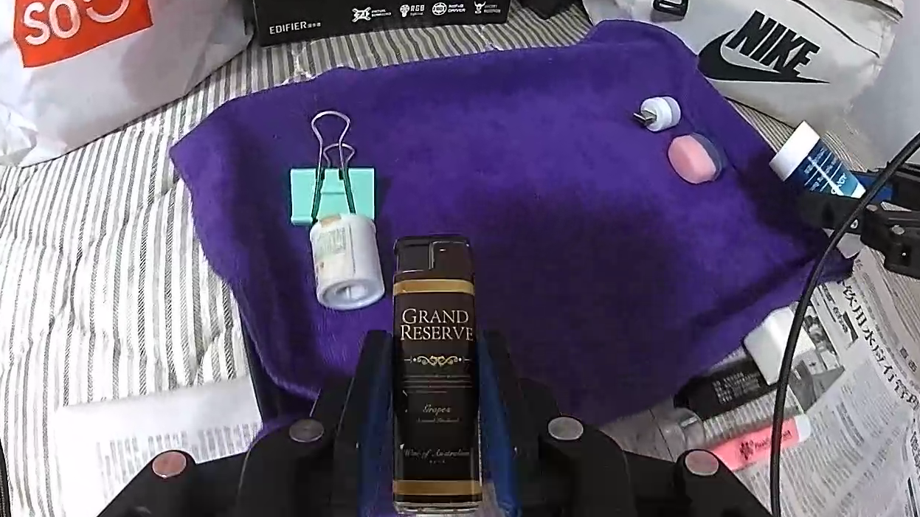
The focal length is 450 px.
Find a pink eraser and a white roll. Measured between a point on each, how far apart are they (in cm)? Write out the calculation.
Pink eraser: at (696, 160), depth: about 25.4 cm
White roll: at (347, 270), depth: about 17.8 cm
Difference across the image: about 21.2 cm
Depth difference = 25.4 - 17.8 = 7.6 cm
Straight-line distance = sqrt(difference across the image^2 + depth difference^2) = sqrt(21.2^2 + 7.6^2) = 22.5 cm
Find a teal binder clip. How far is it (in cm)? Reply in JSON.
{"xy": [327, 190], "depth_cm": 21.5}
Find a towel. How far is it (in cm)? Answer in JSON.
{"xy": [622, 276], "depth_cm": 21.7}
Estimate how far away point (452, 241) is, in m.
0.135
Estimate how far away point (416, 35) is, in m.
0.341
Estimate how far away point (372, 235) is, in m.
0.195
